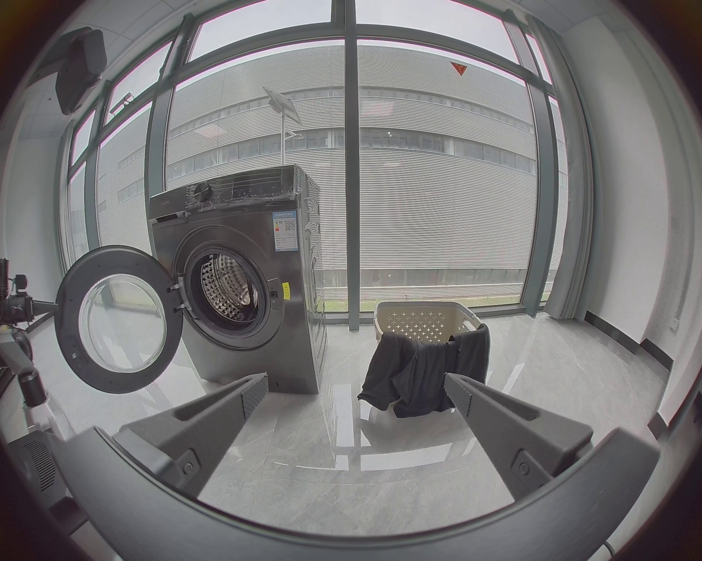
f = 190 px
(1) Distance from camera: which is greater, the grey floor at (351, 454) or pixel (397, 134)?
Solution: pixel (397, 134)
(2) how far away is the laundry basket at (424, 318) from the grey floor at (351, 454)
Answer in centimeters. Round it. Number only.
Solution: 59
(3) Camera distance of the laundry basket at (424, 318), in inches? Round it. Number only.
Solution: 31
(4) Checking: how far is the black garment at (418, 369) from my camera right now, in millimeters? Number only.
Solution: 515
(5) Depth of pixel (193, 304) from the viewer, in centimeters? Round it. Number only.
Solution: 57
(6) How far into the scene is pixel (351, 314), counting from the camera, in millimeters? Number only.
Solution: 1146
